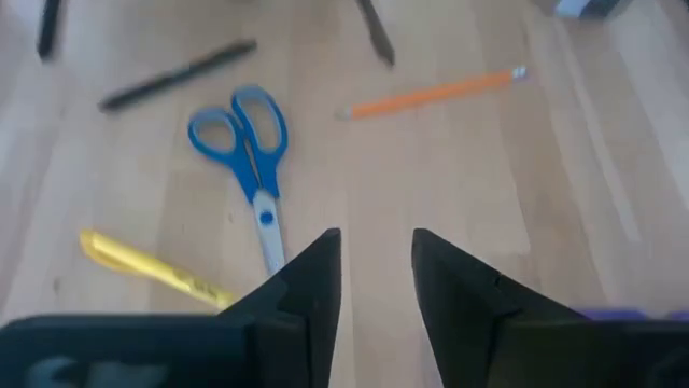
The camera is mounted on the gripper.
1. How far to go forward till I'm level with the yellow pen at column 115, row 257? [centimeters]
Roughly 11.1 cm.
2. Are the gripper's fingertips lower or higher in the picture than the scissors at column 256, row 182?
The gripper's fingertips are lower in the picture.
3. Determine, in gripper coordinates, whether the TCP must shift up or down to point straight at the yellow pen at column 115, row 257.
Move down.
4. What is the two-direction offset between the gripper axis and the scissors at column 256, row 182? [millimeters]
It's 78 mm to the left and 31 mm down.
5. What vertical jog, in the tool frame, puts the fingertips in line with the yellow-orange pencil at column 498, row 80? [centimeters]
The gripper should go 4.0 cm up.
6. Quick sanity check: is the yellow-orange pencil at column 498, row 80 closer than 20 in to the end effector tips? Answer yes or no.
Yes
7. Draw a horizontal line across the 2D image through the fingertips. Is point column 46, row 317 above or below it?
In the 2D image, point column 46, row 317 is below the fingertips.
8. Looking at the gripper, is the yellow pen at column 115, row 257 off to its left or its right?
That's left.
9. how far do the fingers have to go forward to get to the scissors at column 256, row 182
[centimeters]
15.8 cm ahead.
